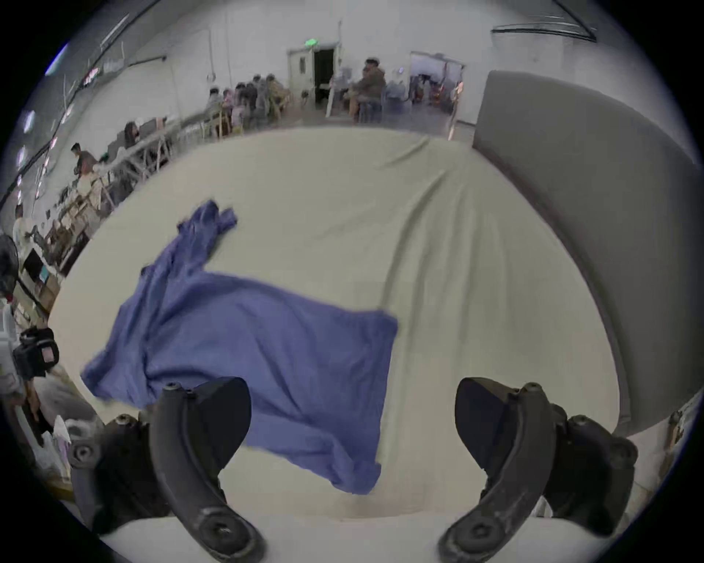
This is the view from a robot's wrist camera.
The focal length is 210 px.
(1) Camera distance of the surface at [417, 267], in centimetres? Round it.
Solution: 33 cm
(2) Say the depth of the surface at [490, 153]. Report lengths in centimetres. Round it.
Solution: 75 cm
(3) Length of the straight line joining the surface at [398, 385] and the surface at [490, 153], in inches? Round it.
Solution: 44 in
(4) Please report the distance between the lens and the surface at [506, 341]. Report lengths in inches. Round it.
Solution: 10 in
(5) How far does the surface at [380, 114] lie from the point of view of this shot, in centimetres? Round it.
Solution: 347 cm
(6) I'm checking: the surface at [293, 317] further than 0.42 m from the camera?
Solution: no
